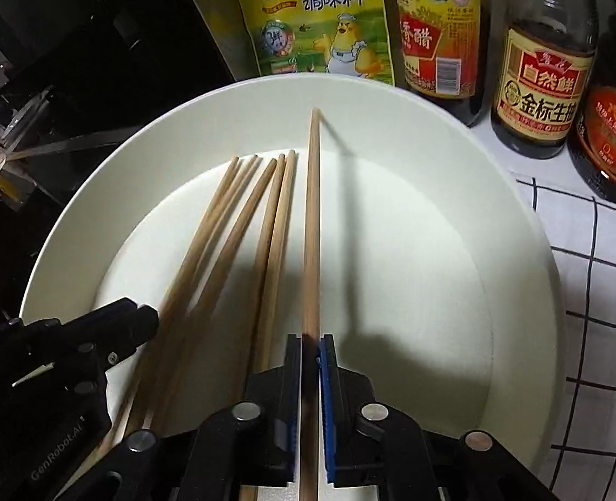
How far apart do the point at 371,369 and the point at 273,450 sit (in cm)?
9.5

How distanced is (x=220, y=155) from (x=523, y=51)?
0.721ft

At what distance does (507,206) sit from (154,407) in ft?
0.668

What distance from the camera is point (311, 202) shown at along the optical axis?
0.164 metres

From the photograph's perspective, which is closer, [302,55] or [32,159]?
[302,55]

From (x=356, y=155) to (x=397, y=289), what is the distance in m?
0.091

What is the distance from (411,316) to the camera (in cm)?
15.7

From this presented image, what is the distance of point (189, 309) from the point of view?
0.187 metres

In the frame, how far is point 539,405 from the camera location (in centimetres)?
8.1

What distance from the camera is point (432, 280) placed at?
162 mm

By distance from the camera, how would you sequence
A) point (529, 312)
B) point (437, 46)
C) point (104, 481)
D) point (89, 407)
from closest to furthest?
point (104, 481) → point (89, 407) → point (529, 312) → point (437, 46)

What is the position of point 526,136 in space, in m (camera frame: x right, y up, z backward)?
(0.157, 0.085, -0.193)

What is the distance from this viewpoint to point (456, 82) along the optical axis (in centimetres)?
19.2

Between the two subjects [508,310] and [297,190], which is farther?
[297,190]

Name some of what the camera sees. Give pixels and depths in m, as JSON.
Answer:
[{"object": "single chopstick", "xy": [313, 226], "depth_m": 0.156}]

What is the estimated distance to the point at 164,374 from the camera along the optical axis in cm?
16.9

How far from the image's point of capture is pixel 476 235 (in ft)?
0.487

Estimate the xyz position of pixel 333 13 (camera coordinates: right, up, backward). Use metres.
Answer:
(0.020, 0.192, -0.219)
